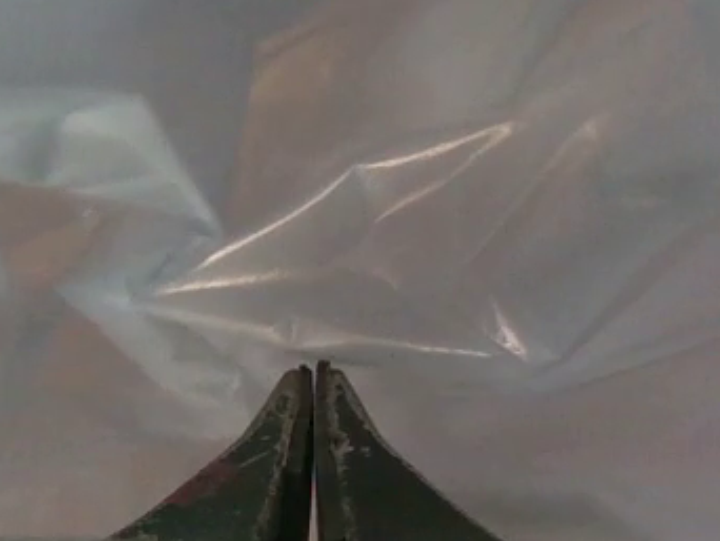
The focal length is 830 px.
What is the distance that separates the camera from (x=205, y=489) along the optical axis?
0.090 meters

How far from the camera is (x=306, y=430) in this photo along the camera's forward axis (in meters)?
0.119

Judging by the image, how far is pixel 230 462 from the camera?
3.87 inches

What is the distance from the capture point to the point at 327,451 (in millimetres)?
105
